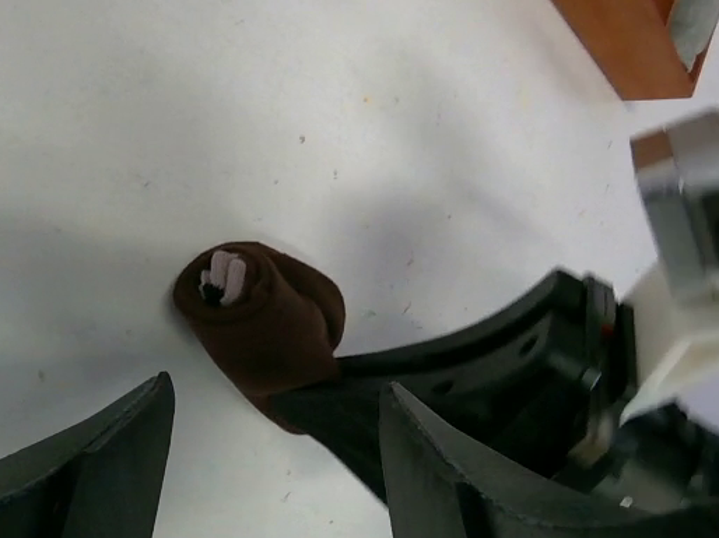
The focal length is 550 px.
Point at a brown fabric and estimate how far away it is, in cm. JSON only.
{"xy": [273, 341], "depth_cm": 20.3}
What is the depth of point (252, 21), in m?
0.209
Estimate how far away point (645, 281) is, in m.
0.176
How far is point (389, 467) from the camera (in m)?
0.134
